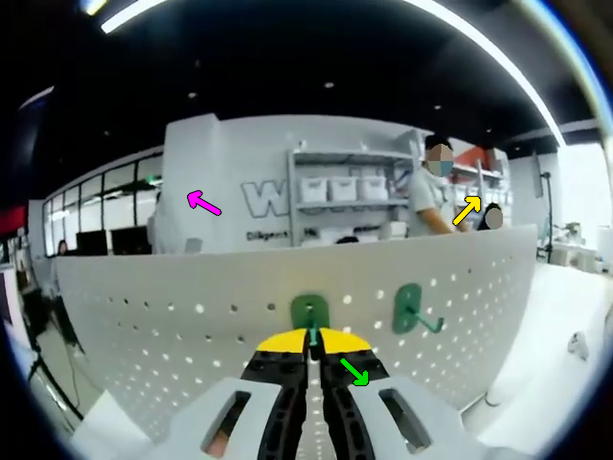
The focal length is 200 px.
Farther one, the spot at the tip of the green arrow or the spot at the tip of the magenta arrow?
The spot at the tip of the magenta arrow.
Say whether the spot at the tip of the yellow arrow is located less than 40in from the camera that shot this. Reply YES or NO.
NO.
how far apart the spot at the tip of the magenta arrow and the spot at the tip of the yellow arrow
165.8in.
